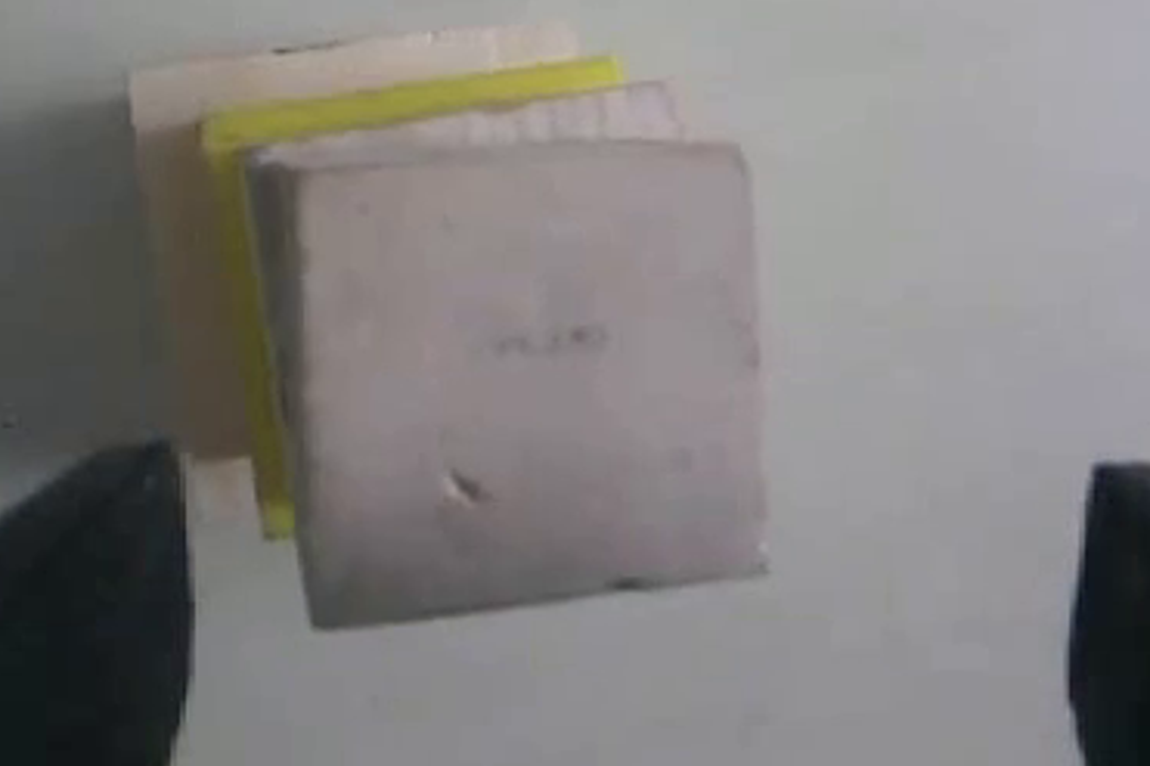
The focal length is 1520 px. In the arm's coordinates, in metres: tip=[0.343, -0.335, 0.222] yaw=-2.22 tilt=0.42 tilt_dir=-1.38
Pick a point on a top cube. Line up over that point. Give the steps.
Top cube: at (519, 379)
Going straight down, the gripper lands at: (617, 526)
Gap right in the image ≈ -0.008 m
Gap up in the image ≈ 0.013 m
Image right, in the arm's axes = (cos(yaw), sin(yaw)) = (cos(-2.22), sin(-2.22)) = (-0.605, -0.797)
Image up, in the arm's axes = (-sin(yaw), cos(yaw)) = (0.797, -0.605)
Move = gap right * image right + gap up * image up = -0.008 * (-0.605, -0.797) + 0.013 * (0.797, -0.605) = (0.015, -0.001) m
Target = tip + move = (0.343, -0.335) + (0.015, -0.001) = (0.358, -0.336) m
Distance to move = sqrt(0.015^2 + (-0.001)^2) = 0.015 m
Lined up before the move (within 0.02 m)? 0.015 < 0.02, so yes
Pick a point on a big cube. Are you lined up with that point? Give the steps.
Big cube: at (187, 262)
Going straight down, the gripper lands at: (617, 526)
Gap right in the image ≈ -0.035 m
Gap up in the image ≈ 0.008 m
Image right, in the arm's axes = (cos(yaw), sin(yaw)) = (cos(-2.22), sin(-2.22)) = (-0.605, -0.797)
Image up, in the arm's axes = (-sin(yaw), cos(yaw)) = (0.797, -0.605)
Move = gap right * image right + gap up * image up = -0.035 * (-0.605, -0.797) + 0.008 * (0.797, -0.605) = (0.028, 0.023) m
Target = tip + move = (0.343, -0.335) + (0.028, 0.023) = (0.371, -0.312) m
Distance to move = sqrt(0.028^2 + 0.023^2) = 0.036 m
Lined up (within 0.02 m)? 0.036 >= 0.02, so no
